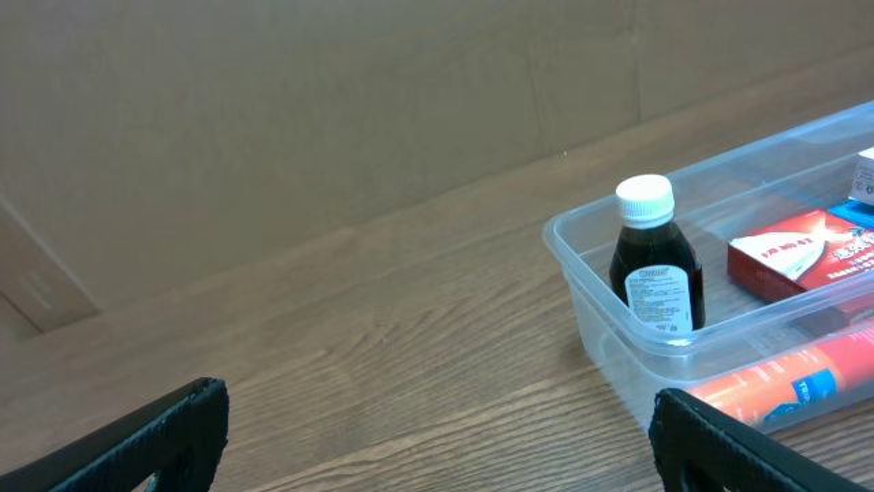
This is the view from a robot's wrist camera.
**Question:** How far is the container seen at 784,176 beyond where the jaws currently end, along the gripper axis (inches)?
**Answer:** Close to 9.0 in.

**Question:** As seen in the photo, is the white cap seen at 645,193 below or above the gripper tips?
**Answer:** In the photo, the white cap seen at 645,193 is above the gripper tips.

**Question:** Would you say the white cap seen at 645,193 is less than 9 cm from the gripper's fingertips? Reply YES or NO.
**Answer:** NO

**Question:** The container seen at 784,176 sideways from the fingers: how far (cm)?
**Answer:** Looks like 24.4 cm to the right.

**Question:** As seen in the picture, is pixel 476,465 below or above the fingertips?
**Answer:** In the picture, pixel 476,465 is below the fingertips.

